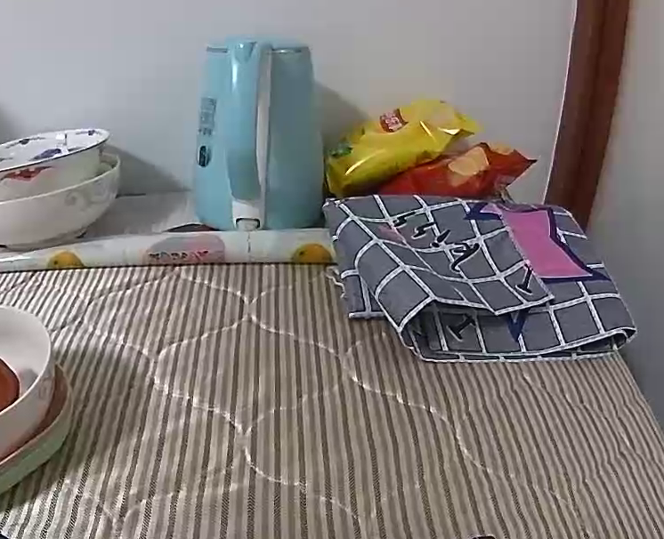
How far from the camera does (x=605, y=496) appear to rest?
0.335 m

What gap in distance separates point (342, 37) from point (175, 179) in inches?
11.05

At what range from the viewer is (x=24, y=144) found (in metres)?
0.604

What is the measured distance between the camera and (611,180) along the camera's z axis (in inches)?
26.30

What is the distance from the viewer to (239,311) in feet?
1.559

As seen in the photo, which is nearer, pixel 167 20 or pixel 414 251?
pixel 414 251

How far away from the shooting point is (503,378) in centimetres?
42.9

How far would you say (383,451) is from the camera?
35.2 centimetres

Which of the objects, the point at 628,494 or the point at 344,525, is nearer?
the point at 344,525

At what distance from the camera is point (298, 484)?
1.062 ft

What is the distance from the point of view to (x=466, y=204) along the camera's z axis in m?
0.527

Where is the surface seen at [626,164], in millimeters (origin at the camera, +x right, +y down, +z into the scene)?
(383, -153, 634)

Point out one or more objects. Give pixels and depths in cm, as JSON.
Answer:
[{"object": "desk", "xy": [271, 536], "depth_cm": 28.8}, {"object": "table", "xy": [315, 491], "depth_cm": 32.0}]

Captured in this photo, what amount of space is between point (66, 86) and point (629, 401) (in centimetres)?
70.0

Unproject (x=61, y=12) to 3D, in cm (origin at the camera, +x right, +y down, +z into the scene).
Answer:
(-30.2, -33.1, 55.6)

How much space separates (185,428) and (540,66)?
64.0 centimetres

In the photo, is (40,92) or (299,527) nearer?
(299,527)

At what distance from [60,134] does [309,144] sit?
32.0cm
